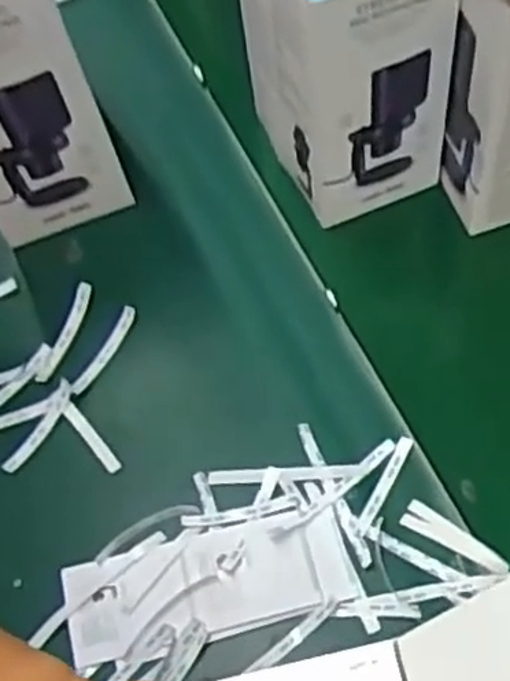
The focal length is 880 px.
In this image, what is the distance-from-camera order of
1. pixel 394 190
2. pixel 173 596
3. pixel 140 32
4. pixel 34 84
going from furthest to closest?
pixel 140 32 > pixel 394 190 > pixel 34 84 > pixel 173 596

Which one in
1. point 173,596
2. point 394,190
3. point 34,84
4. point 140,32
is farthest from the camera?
point 140,32

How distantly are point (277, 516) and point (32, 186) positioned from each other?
33.9 centimetres

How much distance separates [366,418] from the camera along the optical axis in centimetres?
69.2

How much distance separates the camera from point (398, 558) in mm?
633

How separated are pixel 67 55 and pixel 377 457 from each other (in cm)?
36.5

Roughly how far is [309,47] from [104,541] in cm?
38.5

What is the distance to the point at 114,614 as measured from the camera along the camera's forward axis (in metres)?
0.63

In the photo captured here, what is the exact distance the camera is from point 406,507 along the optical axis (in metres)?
0.65

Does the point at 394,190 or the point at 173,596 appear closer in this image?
the point at 173,596

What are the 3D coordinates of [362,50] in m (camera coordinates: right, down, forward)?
(0.079, -0.202, 0.658)

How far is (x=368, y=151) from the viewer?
744mm

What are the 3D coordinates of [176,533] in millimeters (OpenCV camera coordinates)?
(-59, 147, 665)

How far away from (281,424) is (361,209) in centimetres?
22.1

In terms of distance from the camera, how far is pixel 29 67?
682 millimetres

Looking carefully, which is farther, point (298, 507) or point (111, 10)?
point (111, 10)

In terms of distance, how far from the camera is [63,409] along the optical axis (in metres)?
0.72

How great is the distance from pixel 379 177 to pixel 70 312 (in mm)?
284

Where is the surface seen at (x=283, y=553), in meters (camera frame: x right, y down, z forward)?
(0.021, 0.159, 0.641)

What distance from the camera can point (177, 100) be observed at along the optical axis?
0.89m

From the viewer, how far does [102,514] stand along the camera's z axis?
680mm

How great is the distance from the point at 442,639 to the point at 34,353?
48.9cm
